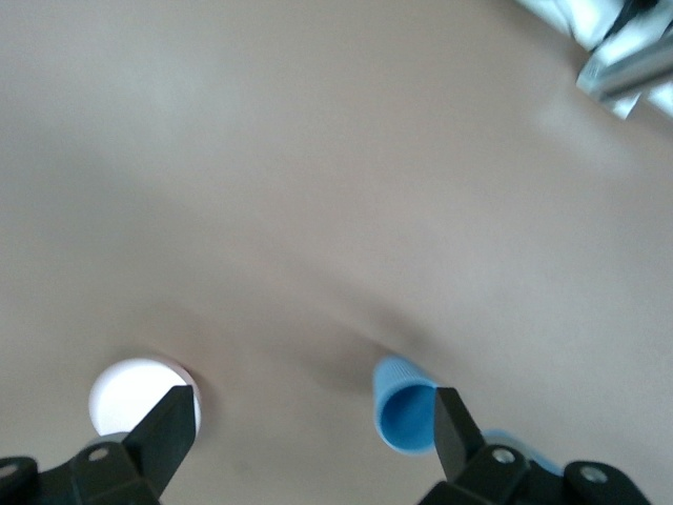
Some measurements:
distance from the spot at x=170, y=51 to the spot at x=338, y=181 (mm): 244
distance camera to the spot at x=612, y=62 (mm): 452
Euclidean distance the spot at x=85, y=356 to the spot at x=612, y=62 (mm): 709
